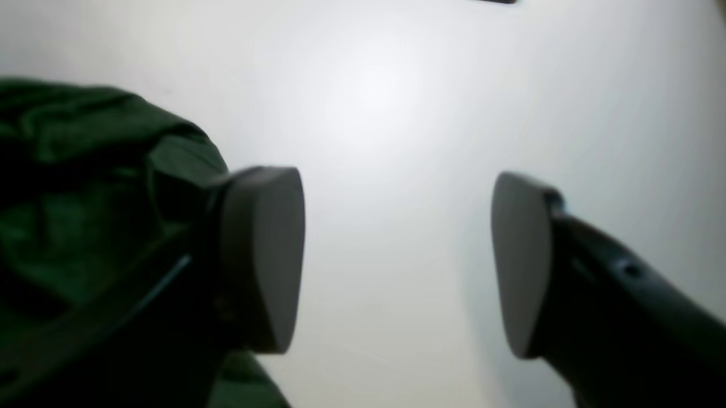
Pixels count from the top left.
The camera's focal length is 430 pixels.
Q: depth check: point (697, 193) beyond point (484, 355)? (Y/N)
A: Y
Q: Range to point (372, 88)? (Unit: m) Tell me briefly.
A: Looks like 0.332 m.
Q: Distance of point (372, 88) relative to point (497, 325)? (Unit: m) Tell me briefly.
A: approx 0.201 m
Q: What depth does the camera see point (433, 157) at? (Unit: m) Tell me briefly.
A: I'd estimate 0.337 m.
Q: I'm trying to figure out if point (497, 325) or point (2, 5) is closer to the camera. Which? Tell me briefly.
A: Closer: point (2, 5)
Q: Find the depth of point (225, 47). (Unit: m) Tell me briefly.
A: Somewhere near 0.288 m.
